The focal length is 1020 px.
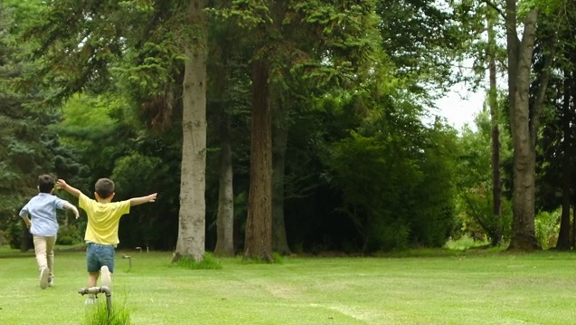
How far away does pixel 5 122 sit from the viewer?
45.3m

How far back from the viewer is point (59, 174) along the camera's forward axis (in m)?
47.4

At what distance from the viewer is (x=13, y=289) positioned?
17112mm

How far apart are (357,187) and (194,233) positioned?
16.3 meters

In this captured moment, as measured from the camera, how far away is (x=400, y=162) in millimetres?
43205

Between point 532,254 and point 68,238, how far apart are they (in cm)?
2951

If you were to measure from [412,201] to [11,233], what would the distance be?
69.4 ft

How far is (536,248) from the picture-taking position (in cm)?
3739

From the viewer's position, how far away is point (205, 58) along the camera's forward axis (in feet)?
91.0

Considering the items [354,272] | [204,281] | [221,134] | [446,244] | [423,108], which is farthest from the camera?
[446,244]

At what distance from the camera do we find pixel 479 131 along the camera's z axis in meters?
67.6

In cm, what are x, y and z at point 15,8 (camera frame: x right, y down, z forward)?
(-1456, -824, 5341)

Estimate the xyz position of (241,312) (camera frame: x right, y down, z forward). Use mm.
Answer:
(-587, 1901, 12886)

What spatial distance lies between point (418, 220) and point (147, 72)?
22693mm

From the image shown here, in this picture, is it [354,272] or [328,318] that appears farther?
[354,272]

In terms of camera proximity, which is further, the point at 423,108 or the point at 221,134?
the point at 423,108

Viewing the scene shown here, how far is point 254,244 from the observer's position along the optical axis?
101 ft

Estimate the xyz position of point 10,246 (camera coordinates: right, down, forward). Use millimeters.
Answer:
(-15509, 4712, 55890)

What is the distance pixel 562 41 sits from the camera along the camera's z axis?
39.0m

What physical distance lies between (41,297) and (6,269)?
13.1 m

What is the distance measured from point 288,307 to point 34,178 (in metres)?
34.4

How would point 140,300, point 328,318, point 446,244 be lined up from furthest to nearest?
point 446,244 > point 140,300 > point 328,318

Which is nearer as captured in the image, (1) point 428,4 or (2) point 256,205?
(2) point 256,205
